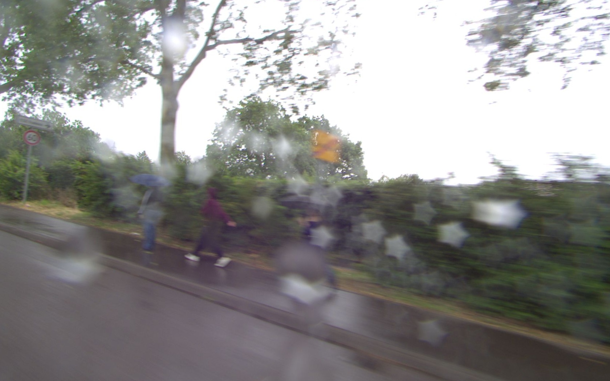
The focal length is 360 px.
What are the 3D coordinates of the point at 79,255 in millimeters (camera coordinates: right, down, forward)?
(-4885, 1363, 7691)

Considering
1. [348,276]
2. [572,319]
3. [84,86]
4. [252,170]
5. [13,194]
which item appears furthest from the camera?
[252,170]

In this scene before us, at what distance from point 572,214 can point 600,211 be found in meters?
0.35

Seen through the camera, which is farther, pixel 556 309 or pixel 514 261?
pixel 514 261

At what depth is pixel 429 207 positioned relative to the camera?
718 centimetres

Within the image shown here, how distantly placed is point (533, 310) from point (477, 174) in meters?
2.52

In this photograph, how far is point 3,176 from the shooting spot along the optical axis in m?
15.3

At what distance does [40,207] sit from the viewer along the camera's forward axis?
1446 centimetres

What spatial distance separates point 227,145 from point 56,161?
27755 mm

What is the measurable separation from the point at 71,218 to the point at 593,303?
14.3 meters

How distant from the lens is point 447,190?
676 cm

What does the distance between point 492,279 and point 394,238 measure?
1.81 meters

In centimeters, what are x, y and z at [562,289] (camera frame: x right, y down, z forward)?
(403, 150, 555)

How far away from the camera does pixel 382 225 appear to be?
6951 mm

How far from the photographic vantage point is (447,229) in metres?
6.35

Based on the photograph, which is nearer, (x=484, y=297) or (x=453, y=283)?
(x=484, y=297)

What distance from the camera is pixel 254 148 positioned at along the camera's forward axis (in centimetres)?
4915

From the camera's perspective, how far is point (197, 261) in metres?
7.82

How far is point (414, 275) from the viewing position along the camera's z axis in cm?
679

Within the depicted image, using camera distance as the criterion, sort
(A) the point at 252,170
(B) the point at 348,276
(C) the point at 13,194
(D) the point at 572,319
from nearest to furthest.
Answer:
1. (D) the point at 572,319
2. (B) the point at 348,276
3. (C) the point at 13,194
4. (A) the point at 252,170

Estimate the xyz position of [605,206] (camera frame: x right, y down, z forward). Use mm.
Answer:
(4556, 234, 5448)

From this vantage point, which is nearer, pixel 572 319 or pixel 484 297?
pixel 572 319

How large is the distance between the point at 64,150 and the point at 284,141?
24.7 meters
